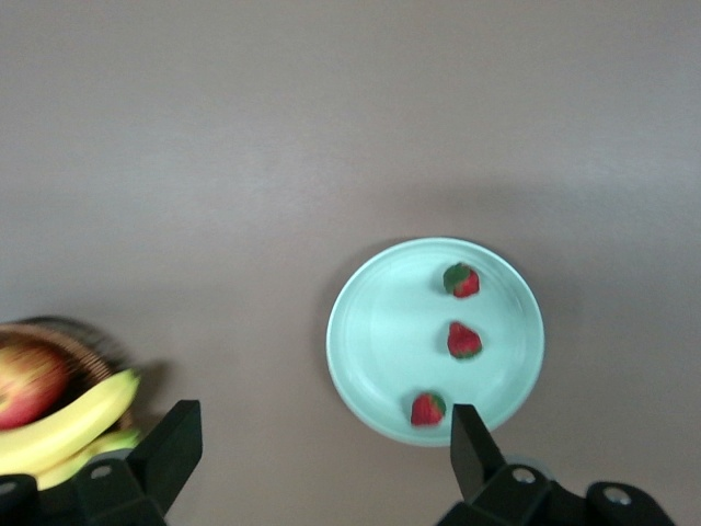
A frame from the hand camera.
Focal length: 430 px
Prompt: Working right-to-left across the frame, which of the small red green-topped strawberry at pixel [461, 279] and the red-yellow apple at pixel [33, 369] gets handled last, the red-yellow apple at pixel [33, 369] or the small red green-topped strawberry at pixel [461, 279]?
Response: the red-yellow apple

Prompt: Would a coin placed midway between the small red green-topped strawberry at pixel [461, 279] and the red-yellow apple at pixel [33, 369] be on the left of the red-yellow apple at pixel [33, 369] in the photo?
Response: no

